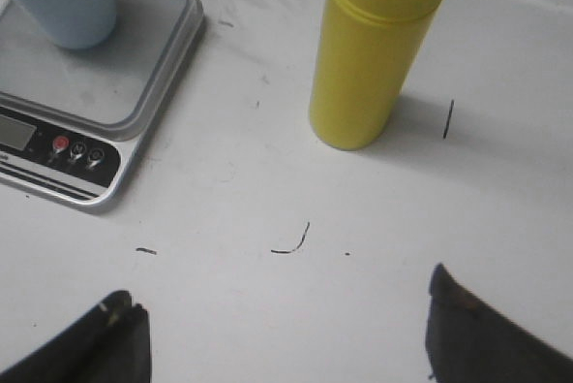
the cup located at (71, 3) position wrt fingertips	13.9 cm to the left, 7.5 cm up and 23.9 cm forward
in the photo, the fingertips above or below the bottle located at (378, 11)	below
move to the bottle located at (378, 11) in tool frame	4.8 cm to the right, 7.1 cm up and 16.1 cm forward
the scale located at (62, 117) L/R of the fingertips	left
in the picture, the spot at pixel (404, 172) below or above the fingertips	above
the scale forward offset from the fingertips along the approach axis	24.9 cm
